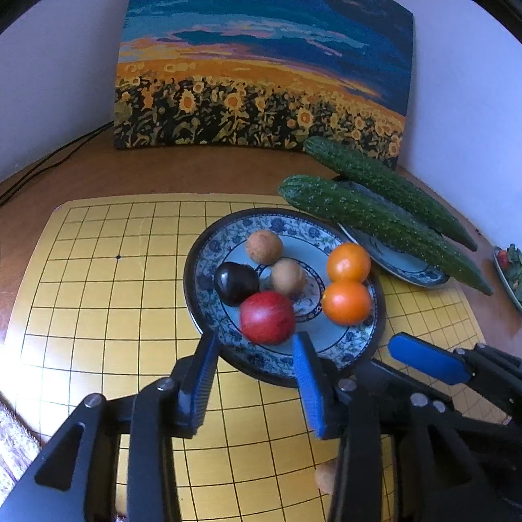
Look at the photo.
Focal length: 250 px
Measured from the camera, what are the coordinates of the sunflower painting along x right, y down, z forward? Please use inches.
[1.0, -11.0, 10.2]

